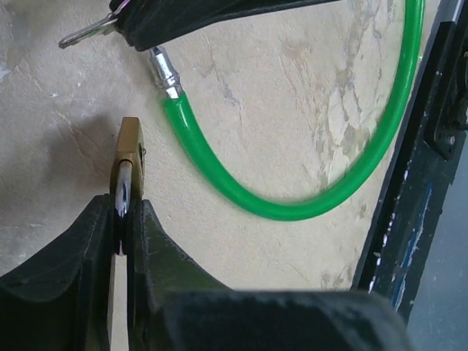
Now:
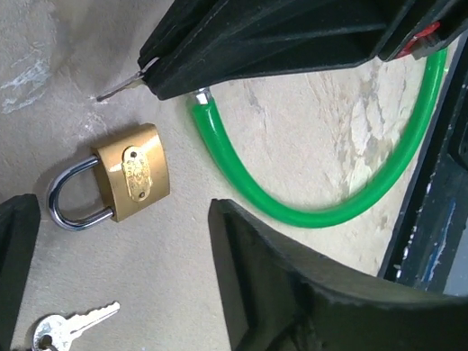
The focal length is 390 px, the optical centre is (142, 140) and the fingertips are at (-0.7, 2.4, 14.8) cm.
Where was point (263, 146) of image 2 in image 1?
[239, 139]
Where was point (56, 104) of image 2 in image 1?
[15, 103]
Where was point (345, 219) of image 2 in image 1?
[324, 210]
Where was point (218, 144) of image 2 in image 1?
[191, 139]
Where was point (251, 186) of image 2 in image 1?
[228, 182]
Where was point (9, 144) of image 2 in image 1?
out of view
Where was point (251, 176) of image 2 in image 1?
[227, 171]
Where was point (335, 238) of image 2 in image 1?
[315, 229]
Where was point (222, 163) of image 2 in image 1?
[197, 158]
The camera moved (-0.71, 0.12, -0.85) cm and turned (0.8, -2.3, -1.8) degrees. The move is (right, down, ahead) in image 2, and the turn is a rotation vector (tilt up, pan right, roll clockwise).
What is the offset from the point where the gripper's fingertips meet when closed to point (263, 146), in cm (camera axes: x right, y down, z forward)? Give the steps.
In image 1: (239, 139)
Lens distortion: small
Corrected for the turn = (239, 139) rotated by (-0.8, 2.3, 1.8) degrees = (256, 148)
Disparity in x = 256 - 263 = -7 px, too small to triangulate
Estimated depth ≈ 23.8 cm
Right of the camera = (x - centre x) · depth / focal length = (263 - 142) · 23.8 / 390 = 7.4 cm
Down from the camera = (y - centre y) · depth / focal length = (146 - 140) · 23.8 / 390 = 0.4 cm
Offset = (right, down, depth) - fingertips = (7.4, 0.4, 23.8) - (-0.7, 2.4, 14.8) = (8.1, -2.0, 9.0) cm
Is that point where the fingertips would close? no
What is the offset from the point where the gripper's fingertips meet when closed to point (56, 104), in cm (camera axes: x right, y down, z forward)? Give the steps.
In image 1: (15, 103)
Lens distortion: small
Corrected for the turn = (15, 103) rotated by (-0.8, 2.3, 1.8) degrees = (33, 105)
Disparity in x = 33 - 56 = -23 px
Pixels from centre = 33 - 142 = -109 px
Depth = (focal length · move right - pixels from centre · move ahead) / disparity = (390 · (-0.71) - (-109) · (-0.85)) / (-23) = (-276.9 - 92.65) / (-23) = -369.55 / (-23) = 16.1 cm
Right of the camera = (x - centre x) · depth / focal length = (56 - 142) · 16.1 / 390 = -3.6 cm
Down from the camera = (y - centre y) · depth / focal length = (104 - 140) · 16.1 / 390 = -1.5 cm
Offset = (right, down, depth) - fingertips = (-3.6, -1.5, 16.1) - (-0.7, 2.4, 14.8) = (-2.9, -3.9, 1.3) cm
Is that point where the fingertips would close? no
